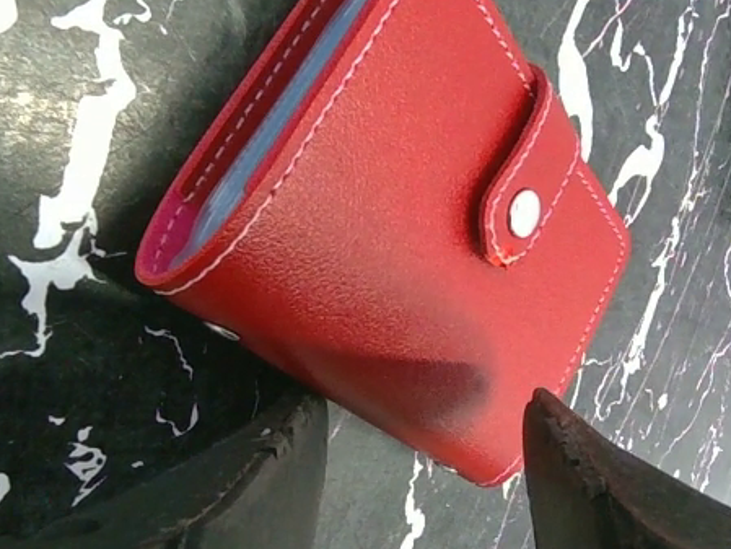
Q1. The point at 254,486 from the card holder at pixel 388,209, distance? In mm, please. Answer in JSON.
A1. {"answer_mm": 52}

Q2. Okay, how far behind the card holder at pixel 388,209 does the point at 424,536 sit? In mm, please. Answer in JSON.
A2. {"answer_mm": 65}

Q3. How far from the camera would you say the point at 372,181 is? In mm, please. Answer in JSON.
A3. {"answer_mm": 119}

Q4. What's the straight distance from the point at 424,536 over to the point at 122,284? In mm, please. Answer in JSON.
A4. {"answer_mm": 111}

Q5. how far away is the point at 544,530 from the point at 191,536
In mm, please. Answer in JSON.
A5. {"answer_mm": 67}

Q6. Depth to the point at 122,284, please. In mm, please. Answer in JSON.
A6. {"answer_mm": 121}

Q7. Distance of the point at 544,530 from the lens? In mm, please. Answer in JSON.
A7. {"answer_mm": 115}

